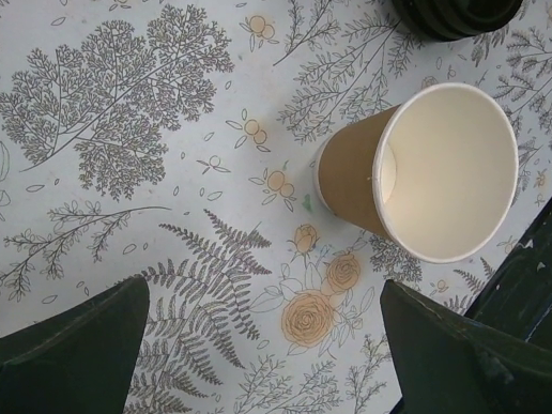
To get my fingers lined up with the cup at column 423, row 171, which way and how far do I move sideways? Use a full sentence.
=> I need to move sideways to line up with the cup at column 423, row 171, and the move is 102 millimetres to the right.
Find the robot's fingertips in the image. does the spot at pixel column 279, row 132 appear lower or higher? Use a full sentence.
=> The spot at pixel column 279, row 132 is higher in the image.
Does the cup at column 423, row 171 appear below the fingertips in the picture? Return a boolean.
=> False.
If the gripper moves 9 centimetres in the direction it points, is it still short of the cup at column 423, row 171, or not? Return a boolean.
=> true
